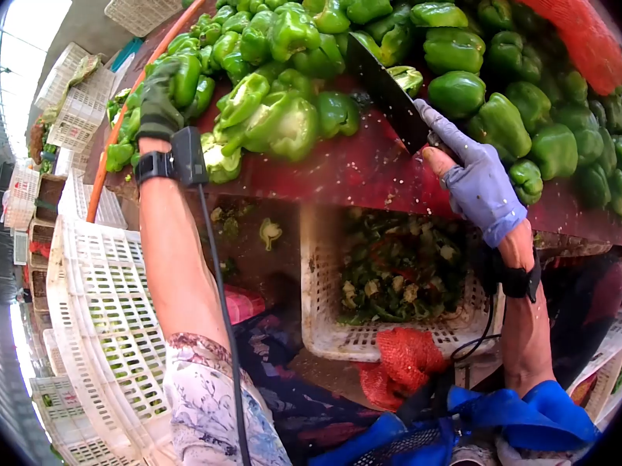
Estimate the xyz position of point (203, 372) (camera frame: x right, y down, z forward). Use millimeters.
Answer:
(-80, 107, 146)

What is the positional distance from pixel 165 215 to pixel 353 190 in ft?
0.77

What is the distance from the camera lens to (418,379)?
0.30 m

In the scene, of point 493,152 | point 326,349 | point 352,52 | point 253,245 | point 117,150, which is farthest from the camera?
point 253,245

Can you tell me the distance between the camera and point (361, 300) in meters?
0.57

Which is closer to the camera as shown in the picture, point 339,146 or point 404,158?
point 404,158

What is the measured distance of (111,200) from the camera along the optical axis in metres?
1.02

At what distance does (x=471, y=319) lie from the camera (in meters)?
0.40

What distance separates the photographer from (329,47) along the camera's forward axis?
0.27 m

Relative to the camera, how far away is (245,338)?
407 mm

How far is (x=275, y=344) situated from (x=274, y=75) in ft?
1.56

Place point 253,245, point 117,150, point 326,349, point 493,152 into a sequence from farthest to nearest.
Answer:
point 253,245 > point 117,150 > point 326,349 > point 493,152

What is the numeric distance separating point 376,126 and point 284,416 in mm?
526

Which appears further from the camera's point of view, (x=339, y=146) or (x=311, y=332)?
(x=311, y=332)

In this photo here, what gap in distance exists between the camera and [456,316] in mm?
471

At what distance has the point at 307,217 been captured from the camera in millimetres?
408

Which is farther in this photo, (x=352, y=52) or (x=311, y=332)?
(x=311, y=332)

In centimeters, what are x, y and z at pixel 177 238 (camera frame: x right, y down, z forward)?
(-13.3, 0.7, 21.3)

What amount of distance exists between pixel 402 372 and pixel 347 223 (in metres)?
0.40

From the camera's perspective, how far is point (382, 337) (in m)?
0.35

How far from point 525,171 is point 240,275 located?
2.560ft

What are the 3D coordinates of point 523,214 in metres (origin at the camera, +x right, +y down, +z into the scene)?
(0.194, -0.013, 0.153)

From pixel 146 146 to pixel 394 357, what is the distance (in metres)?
0.45
